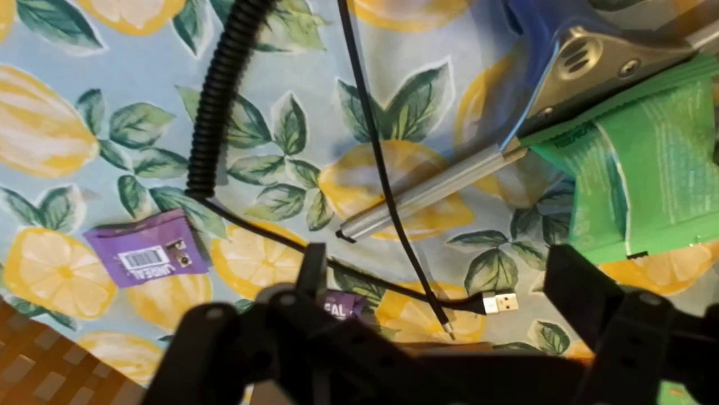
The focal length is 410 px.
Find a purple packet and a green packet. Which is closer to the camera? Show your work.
Purple packet: pixel (146, 249), depth: about 26.6 cm
Green packet: pixel (632, 148), depth: about 17.7 cm
Depths: 17.7 < 26.6
Answer: green packet
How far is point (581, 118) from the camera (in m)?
0.18
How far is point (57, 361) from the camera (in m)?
0.66
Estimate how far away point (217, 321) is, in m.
0.10
